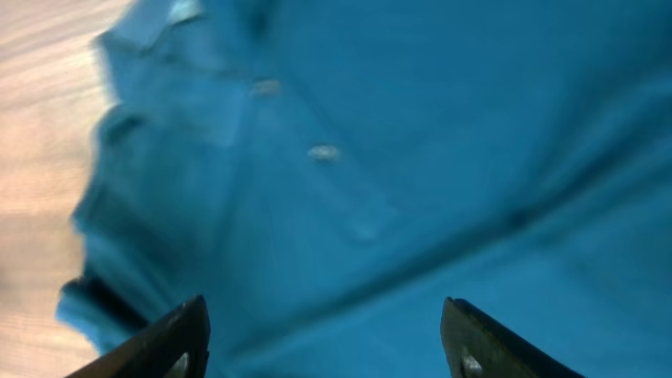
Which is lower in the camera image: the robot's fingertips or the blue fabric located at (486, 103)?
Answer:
the robot's fingertips
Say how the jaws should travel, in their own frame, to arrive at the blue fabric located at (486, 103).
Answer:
right: 9 cm, then up: 3 cm, then forward: 14 cm
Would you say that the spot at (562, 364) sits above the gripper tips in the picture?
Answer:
no
